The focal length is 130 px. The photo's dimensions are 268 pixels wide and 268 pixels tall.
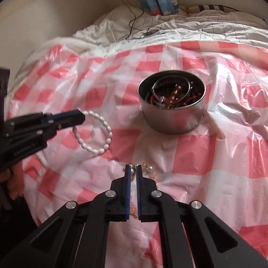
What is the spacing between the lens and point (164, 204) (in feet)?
0.212

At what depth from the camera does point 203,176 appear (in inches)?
4.57

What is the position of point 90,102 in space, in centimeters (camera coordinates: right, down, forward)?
(-10.3, -7.5, 28.3)

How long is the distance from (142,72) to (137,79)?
31 mm

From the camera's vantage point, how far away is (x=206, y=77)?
0.201 m

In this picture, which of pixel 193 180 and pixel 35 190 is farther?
pixel 35 190

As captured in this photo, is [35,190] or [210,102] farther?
[35,190]

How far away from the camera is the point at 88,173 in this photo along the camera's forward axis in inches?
6.89

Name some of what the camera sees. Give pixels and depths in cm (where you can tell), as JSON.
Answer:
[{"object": "round metal tin", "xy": [172, 105], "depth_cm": 15.8}, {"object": "peach bracelet", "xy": [149, 170]}]

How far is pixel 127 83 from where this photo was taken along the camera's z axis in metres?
0.255

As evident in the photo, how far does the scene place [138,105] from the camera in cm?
22.0

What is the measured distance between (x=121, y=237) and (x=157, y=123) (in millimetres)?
153

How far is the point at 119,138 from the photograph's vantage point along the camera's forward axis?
0.195 meters

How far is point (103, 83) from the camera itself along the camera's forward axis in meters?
0.287

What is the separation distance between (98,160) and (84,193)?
0.057 m

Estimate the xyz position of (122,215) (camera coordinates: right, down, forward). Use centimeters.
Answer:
(-0.7, 4.7, 6.2)

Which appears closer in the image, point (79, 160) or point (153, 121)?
point (153, 121)

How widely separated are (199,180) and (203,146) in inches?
1.66
